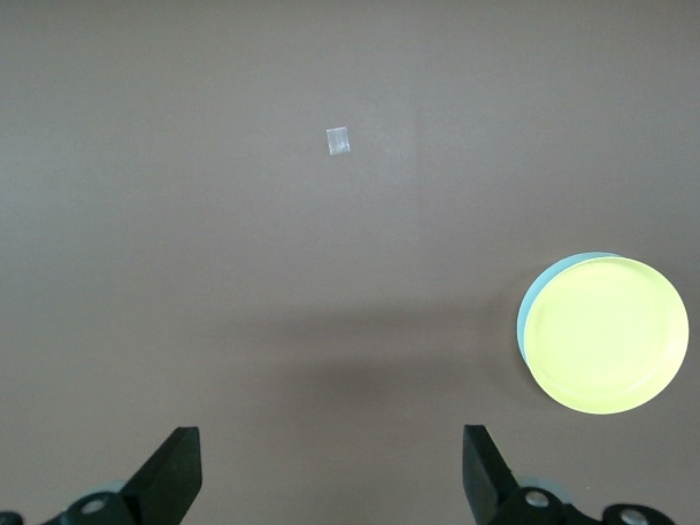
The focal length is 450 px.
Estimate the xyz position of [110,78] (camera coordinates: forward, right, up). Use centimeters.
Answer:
(53.3, -28.3, 21.8)

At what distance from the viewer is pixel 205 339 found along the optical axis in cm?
56.3

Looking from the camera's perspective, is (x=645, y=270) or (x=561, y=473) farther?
(x=561, y=473)

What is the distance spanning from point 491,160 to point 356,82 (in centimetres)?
18.0

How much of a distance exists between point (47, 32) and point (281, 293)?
0.411 meters

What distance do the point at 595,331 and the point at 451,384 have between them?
0.594 ft

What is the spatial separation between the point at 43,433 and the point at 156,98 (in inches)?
18.26

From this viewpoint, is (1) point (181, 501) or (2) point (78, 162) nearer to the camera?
(1) point (181, 501)

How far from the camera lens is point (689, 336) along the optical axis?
0.524 metres

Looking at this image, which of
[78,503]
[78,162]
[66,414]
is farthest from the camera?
[66,414]

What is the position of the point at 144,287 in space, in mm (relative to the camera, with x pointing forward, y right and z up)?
(561, -258, -32)

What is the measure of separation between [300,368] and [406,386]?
13.4 centimetres

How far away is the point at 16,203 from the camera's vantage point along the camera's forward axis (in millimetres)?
559

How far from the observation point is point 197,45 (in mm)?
521

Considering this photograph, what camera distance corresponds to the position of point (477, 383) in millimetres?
547

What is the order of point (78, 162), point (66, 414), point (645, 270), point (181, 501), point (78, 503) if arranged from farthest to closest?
point (66, 414) → point (78, 162) → point (645, 270) → point (181, 501) → point (78, 503)

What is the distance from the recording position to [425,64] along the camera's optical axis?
1.663 feet

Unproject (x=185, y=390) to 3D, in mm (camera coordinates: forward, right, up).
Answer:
(573, -211, -164)

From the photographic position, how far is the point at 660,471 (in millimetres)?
545

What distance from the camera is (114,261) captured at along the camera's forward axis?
22.02 inches

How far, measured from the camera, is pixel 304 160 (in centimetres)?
52.9

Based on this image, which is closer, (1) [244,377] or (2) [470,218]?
(2) [470,218]

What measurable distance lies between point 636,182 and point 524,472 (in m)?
0.381
